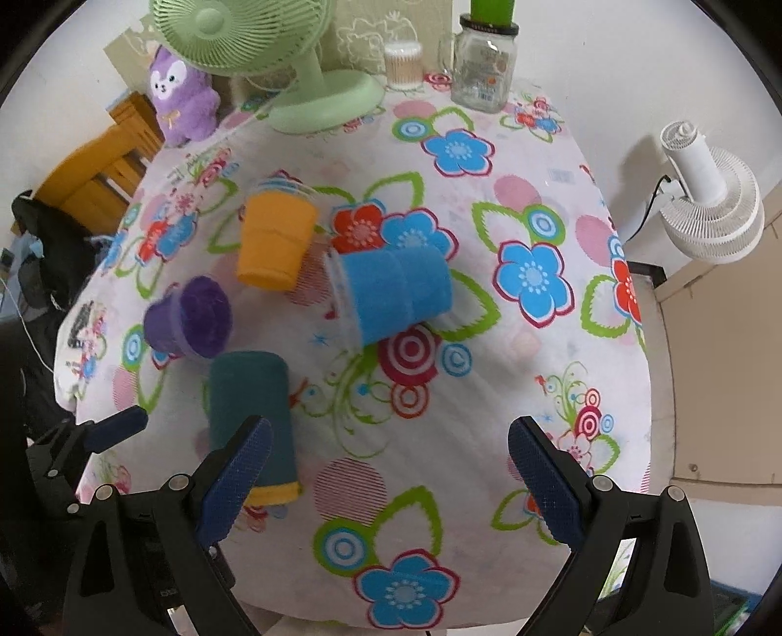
1. If you flipped this picture across its horizontal axis, on which side of the purple cup located at (191, 323) would the blue cup located at (386, 292) be: right or left?
right
2. Which sideways nudge to the blue cup located at (386, 292) is the risky one with the purple cup located at (191, 323) nearby, right or left from the camera's view?
left
